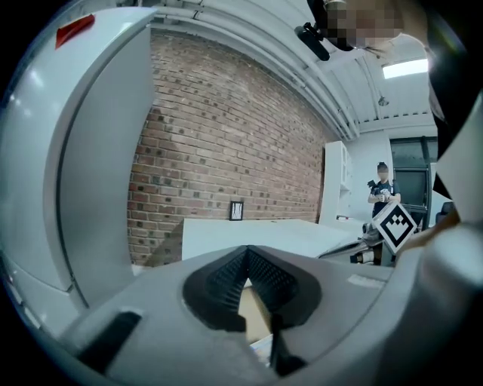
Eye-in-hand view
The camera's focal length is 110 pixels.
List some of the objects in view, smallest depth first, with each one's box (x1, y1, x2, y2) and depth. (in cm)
- black framed picture: [229, 201, 244, 221], 88.0 cm
- white shelf cabinet: [319, 141, 352, 225], 134.5 cm

